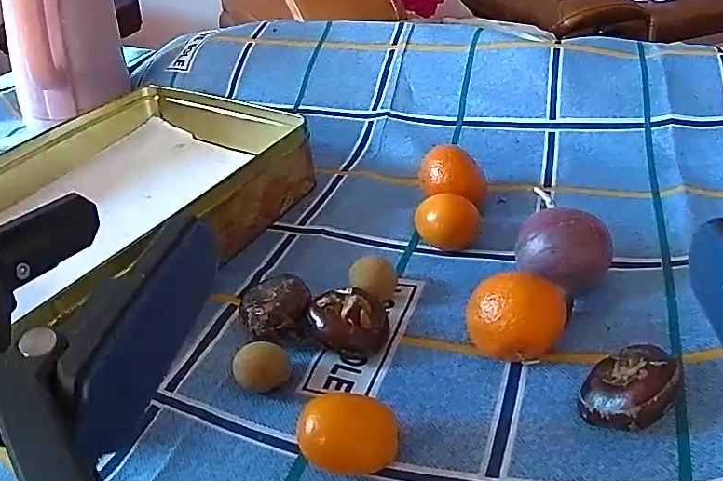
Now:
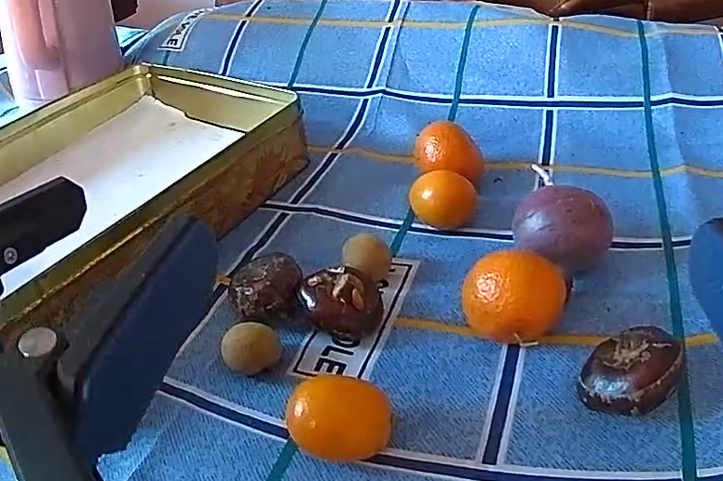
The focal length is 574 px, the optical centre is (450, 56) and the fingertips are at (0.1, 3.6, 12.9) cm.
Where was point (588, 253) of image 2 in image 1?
[589, 274]
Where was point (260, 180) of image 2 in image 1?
[268, 202]
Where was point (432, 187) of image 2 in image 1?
[437, 209]
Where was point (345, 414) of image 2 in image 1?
[353, 430]
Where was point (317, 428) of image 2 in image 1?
[326, 443]
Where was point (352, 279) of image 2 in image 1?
[360, 300]
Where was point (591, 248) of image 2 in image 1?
[591, 270]
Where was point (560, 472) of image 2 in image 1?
out of view
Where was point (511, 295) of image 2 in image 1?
[514, 315]
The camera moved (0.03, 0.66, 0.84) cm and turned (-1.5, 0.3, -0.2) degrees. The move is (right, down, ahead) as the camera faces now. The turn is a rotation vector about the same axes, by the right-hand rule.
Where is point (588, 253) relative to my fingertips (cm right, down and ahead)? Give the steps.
Same point in image 1: (589, 274)
Lens distortion: too large to triangulate
Depth ≈ 26.8 cm
Right of the camera ≈ 6.8 cm
Down from the camera ≈ 9.8 cm
From the fingertips = (right, down, depth) − fingertips = (6.8, 9.8, 26.8) − (0.1, 3.6, 12.9) = (6.7, 6.2, 13.9) cm
Would closing now pinch that exact spot? no
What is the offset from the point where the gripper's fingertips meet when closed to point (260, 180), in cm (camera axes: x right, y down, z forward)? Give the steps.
Same point in image 1: (268, 202)
Lens distortion: small
With the camera's turn undone = (268, 202) rotated by (1.5, -0.3, 0.2) degrees = (265, 186)
Shift in y = 186 − 180 = 6 px, too small to triangulate
Depth ≈ 35.2 cm
Right of the camera ≈ -12.4 cm
Down from the camera ≈ 8.1 cm
From the fingertips = (right, down, depth) − fingertips = (-12.4, 8.1, 35.2) − (0.1, 3.6, 12.9) = (-12.5, 4.5, 22.3) cm
Would closing now pinch that exact spot? no
